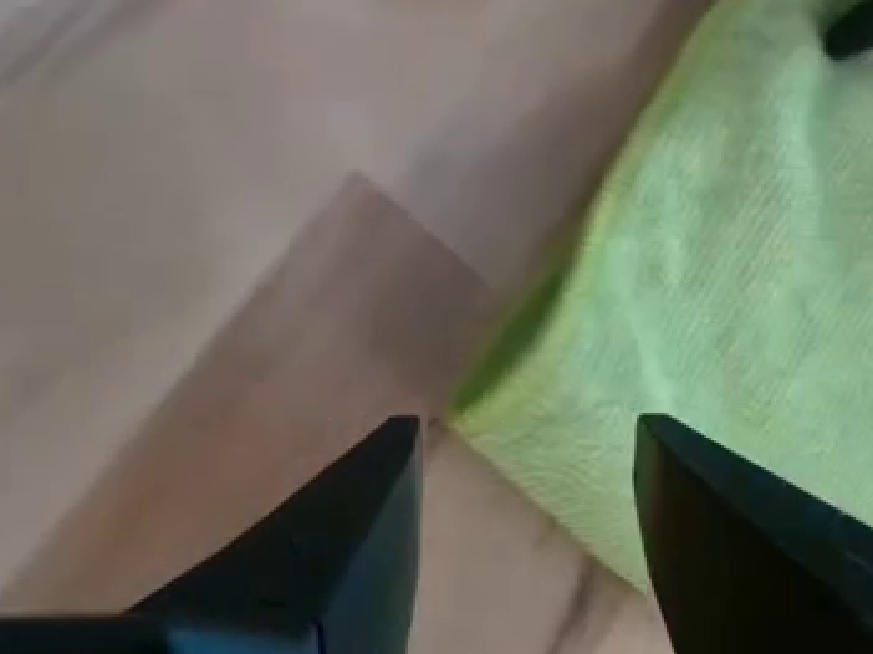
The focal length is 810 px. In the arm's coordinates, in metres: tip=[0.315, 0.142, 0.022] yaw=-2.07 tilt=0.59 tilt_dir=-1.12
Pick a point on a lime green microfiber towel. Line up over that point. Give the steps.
Lime green microfiber towel: at (849, 287)
Spot straight below the gripper: (454, 439)
Error right in the picture ≈ 0.087 m
Error up in the picture ≈ 0.030 m
Picture right, in the arm's axes = (cos(yaw), sin(yaw)) = (cos(-2.07), sin(-2.07)) = (-0.479, -0.878)
Picture up, in the arm's axes = (-sin(yaw), cos(yaw)) = (0.878, -0.479)
Move = error right × picture right + error up × picture up = 0.087 × (-0.479, -0.878) + 0.030 × (0.878, -0.479) = (-0.015, -0.091) m
Goal = tip + move = (0.315, 0.142) + (-0.015, -0.091) = (0.300, 0.051) m
Distance to move = √((-0.015)² + (-0.091)²) = 0.092 m
Lined up already (within 0.02 m)? 0.092 ≥ 0.02, so no
